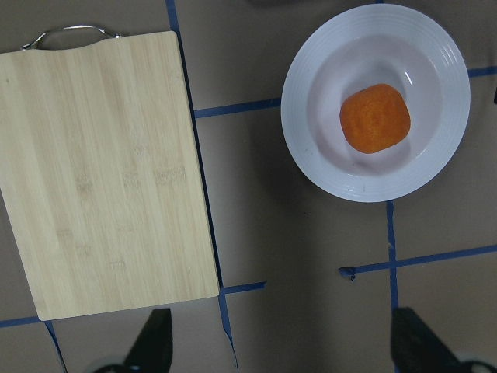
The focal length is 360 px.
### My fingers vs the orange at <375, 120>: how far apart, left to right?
right 122 millimeters

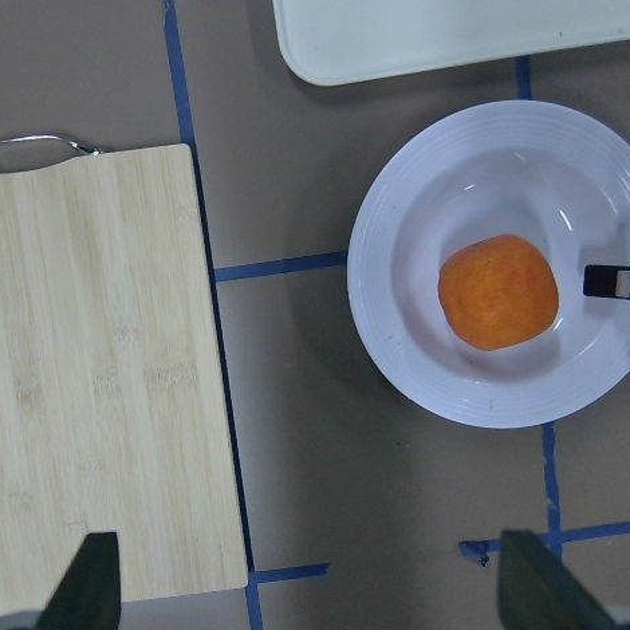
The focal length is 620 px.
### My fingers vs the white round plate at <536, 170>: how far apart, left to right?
right 183 millimeters

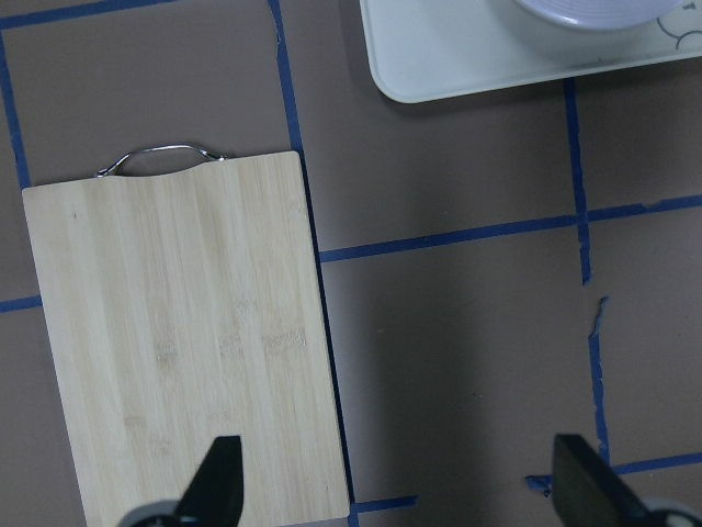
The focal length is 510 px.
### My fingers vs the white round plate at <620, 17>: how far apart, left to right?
right 207 millimeters

